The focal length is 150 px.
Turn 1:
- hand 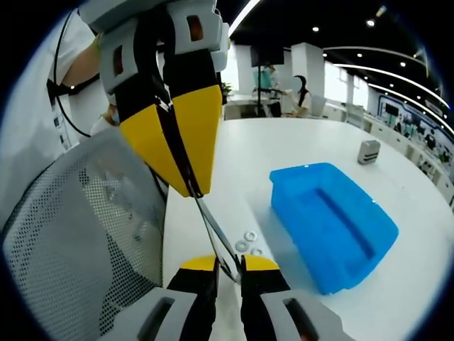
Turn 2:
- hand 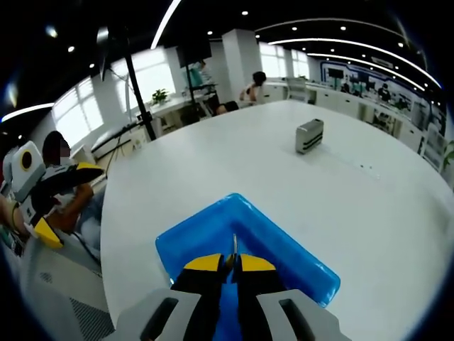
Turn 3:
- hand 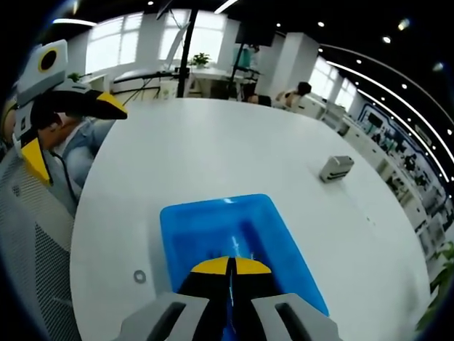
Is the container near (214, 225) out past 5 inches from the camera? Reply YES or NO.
YES
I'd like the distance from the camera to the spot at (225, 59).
132.7 inches, roughly.
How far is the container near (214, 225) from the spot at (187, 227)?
Around 1.3 inches, point to point.
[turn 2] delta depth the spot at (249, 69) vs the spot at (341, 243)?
Approximately 111.4 inches.
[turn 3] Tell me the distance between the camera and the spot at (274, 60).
It's about 133.6 inches away.
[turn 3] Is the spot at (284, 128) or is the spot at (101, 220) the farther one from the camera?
The spot at (284, 128), I'd say.
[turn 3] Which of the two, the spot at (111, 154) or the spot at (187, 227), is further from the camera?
The spot at (111, 154) is further away.
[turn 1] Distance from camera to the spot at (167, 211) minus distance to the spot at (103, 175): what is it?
Approximately 2.6 inches.
